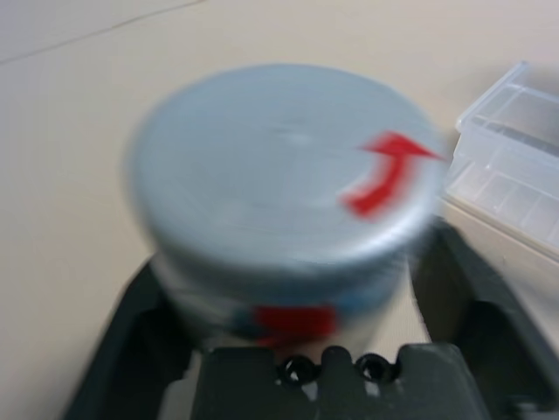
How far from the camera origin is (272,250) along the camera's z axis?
0.061m

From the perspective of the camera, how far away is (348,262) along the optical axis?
0.198 feet

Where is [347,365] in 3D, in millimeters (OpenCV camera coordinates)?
(12, 29, 64)

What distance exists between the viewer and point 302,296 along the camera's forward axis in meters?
0.064

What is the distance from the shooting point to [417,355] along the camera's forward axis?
66 mm

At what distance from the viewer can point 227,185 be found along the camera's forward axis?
69mm

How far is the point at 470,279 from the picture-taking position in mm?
82

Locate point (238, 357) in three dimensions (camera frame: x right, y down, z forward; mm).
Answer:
(-8, 28, 67)

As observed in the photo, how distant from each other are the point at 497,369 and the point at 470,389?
0.021m

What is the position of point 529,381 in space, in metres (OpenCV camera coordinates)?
(0.048, 0.033, 0.066)

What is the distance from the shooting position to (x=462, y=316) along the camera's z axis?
83 millimetres

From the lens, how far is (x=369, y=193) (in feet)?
0.221

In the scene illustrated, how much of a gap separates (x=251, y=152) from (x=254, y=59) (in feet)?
0.919

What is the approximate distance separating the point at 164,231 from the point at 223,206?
0.039 ft

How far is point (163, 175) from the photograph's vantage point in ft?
0.231

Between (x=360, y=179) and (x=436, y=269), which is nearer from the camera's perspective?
(x=360, y=179)

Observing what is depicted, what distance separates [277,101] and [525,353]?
0.075 metres

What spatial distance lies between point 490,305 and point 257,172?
6.0 centimetres

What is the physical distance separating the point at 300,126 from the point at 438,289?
0.059 meters

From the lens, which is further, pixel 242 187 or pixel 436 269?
pixel 436 269
